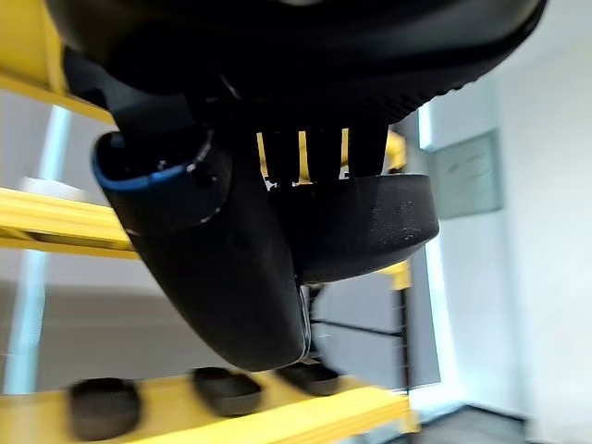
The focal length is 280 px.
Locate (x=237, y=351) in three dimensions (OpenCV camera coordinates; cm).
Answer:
(-1.8, 3.7, 8.6)

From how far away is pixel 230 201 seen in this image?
2.46 inches

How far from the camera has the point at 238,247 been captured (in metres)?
0.067

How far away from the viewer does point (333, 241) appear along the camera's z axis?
0.288 feet

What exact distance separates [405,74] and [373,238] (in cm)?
4.9

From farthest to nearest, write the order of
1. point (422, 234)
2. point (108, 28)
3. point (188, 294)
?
point (422, 234), point (188, 294), point (108, 28)

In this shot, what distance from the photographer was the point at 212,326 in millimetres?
80

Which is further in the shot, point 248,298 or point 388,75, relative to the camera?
point 248,298

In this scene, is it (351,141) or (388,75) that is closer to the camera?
(388,75)

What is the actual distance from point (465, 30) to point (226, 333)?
8.6 centimetres

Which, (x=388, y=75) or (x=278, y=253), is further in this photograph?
(x=278, y=253)

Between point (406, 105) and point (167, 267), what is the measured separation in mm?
68

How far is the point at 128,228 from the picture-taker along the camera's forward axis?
0.206 ft

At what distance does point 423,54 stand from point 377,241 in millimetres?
54

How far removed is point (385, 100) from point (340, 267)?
0.162ft

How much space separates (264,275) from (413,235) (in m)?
0.053

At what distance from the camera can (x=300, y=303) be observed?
9.2cm

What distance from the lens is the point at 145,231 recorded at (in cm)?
6.2

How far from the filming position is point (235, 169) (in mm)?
64

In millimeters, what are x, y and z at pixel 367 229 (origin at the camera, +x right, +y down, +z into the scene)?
(23, 0, 90)

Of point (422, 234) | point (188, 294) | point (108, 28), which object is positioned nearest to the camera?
point (108, 28)

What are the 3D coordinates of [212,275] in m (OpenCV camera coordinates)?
(-0.021, 0.011, 0.069)

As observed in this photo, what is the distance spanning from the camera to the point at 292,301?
0.280ft
